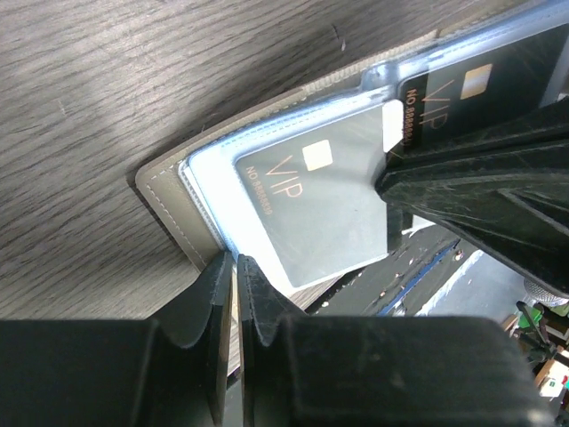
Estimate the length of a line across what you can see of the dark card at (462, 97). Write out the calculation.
Actual size: about 5.3 cm
Edge pixels: (403, 119), (556, 65)
Apparent size = sqrt((556 - 403)^2 + (119 - 65)^2) = 162 px
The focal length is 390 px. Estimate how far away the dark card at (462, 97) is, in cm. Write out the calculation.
Distance = focal length * actual size / apparent size = 390 * 5.3 / 162 = 12.8 cm
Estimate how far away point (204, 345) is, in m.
0.075
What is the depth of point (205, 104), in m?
0.122
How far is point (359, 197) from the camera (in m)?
0.147
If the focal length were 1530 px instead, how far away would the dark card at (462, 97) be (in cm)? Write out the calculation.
Distance = focal length * actual size / apparent size = 1530 * 5.3 / 162 = 50.1 cm
